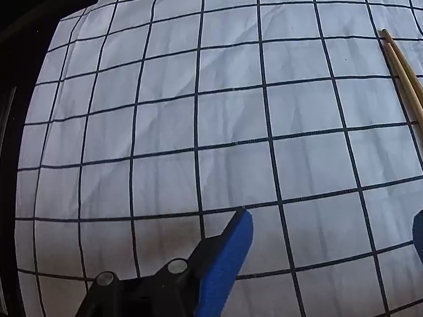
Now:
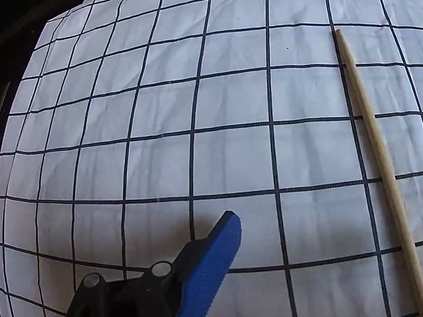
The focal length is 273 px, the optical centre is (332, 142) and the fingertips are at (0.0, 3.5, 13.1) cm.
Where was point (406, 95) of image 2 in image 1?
out of view
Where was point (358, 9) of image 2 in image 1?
[397, 23]
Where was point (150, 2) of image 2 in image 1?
[190, 4]
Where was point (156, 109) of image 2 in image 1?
[223, 118]
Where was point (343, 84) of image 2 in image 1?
[397, 94]
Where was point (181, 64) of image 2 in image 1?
[243, 71]
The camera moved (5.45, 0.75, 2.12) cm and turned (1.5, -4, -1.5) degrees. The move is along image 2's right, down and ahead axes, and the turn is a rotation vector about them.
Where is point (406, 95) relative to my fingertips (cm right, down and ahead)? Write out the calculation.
In image 1: out of view, so can't triangulate
Depth by eye ~ 17.0 cm
Right of the camera ~ 4.8 cm
Down from the camera ~ -3.1 cm
From the fingertips = (right, down, depth) - fingertips = (4.8, -3.1, 17.0) - (0.0, 3.5, 13.1) = (4.8, -6.6, 3.9) cm
Between the fingers? no
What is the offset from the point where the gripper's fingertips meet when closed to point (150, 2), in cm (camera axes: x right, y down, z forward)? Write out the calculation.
In image 1: (190, 4)
Lens distortion: too large to triangulate
Depth by eye ~ 17.1 cm
Right of the camera ~ -15.5 cm
Down from the camera ~ -12.0 cm
From the fingertips = (right, down, depth) - fingertips = (-15.5, -12.0, 17.1) - (0.0, 3.5, 13.1) = (-15.5, -15.5, 4.0) cm
Between the fingers? no
